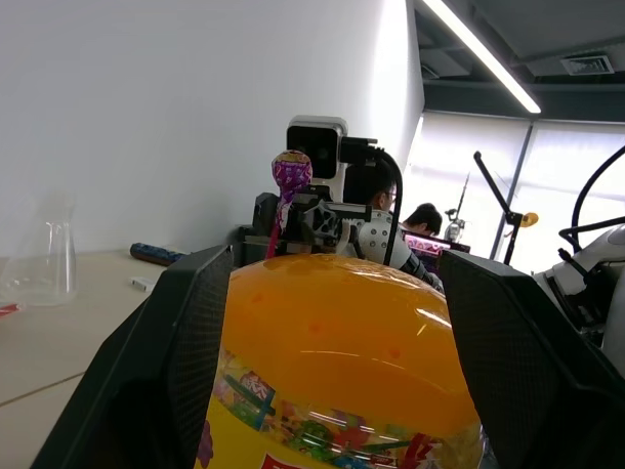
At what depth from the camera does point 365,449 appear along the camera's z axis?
0.437 feet

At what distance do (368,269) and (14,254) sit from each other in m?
0.569

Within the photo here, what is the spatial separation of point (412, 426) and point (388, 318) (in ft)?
0.120

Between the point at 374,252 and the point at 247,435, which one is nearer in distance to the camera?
the point at 247,435

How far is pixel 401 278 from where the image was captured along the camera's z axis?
187 millimetres

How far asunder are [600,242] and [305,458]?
1.119 feet

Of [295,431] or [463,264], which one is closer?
[463,264]

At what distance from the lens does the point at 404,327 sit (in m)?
0.147

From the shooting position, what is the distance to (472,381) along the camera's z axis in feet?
0.281

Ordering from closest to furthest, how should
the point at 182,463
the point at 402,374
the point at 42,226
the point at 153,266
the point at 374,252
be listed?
the point at 182,463 < the point at 402,374 < the point at 374,252 < the point at 42,226 < the point at 153,266

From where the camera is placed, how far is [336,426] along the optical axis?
5.31 inches

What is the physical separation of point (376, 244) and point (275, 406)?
217 millimetres

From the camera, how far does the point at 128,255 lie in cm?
98.0

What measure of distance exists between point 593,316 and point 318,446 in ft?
1.033

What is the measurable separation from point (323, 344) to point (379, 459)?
0.041m

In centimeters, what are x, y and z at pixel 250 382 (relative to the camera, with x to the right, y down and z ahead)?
(-2.3, 5.3, 14.5)

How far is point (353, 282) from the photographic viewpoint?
0.171m

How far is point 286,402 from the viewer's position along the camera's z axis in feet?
0.454

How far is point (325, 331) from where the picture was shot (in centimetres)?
14.4

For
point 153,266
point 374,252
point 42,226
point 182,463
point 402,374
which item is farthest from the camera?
point 153,266

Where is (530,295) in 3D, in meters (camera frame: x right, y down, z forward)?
(0.039, 0.011, 0.072)

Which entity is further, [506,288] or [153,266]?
[153,266]

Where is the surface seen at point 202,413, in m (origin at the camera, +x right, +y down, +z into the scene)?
(-0.021, 0.034, 0.075)
